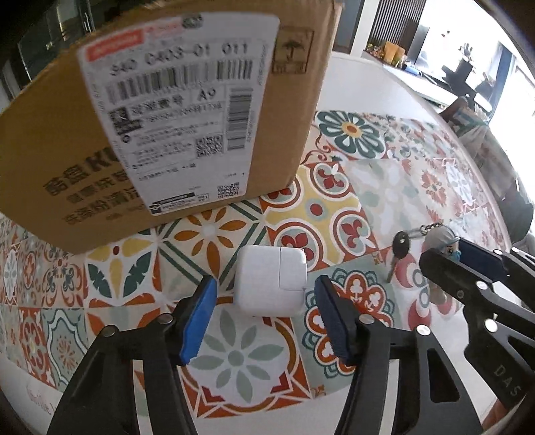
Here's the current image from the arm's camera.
[request] Is a small rightward camera yaw a good way to centre the cardboard box at pixel x=167, y=117?
[reply] no
[request] To make the centring error on the cardboard box at pixel x=167, y=117 worse, should the camera be rotated right or left?
[reply] right
